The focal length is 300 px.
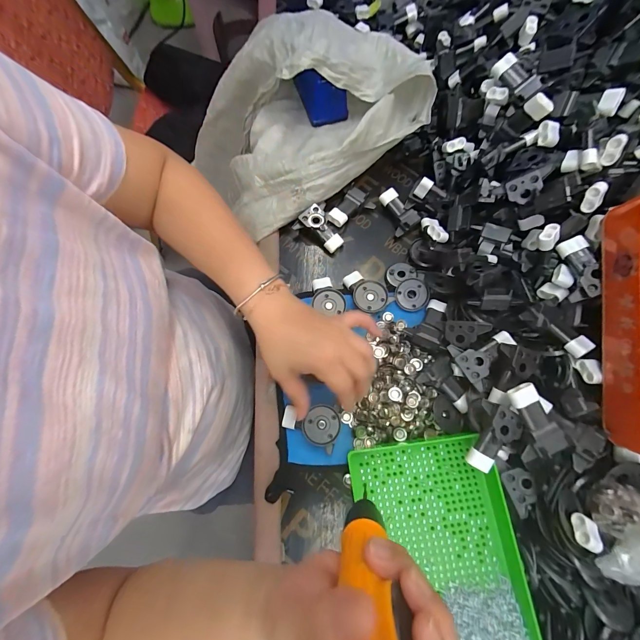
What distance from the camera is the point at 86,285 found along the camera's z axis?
0.224 metres

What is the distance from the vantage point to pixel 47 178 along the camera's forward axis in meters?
0.200

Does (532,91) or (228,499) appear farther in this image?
(228,499)

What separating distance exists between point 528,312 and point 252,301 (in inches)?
11.40

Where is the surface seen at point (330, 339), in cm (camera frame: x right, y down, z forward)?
(1.0, 1.8, 28.2)

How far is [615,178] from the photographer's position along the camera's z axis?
30.8cm

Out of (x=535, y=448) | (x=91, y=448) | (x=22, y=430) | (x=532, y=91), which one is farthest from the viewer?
(x=532, y=91)

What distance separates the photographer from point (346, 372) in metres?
0.282

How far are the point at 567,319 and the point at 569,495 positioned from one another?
175mm

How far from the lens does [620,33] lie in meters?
0.324

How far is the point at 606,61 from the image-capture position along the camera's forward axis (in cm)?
33.4

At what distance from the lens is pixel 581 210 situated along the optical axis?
31.2 centimetres

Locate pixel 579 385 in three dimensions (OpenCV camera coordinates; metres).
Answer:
(0.260, 0.066, 0.304)

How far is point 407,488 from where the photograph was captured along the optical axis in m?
0.328

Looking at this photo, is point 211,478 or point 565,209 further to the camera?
point 211,478

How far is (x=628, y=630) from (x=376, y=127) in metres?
0.598

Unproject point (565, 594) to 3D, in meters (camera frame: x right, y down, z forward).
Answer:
(0.215, 0.240, 0.265)

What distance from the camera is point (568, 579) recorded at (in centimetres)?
27.0

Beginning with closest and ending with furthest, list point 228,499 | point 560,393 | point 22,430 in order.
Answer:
point 22,430
point 560,393
point 228,499

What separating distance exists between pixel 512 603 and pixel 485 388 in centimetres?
20.4

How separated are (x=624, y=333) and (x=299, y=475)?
34.6 cm

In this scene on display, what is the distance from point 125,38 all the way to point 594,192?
1.959m

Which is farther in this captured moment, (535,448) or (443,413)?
(443,413)
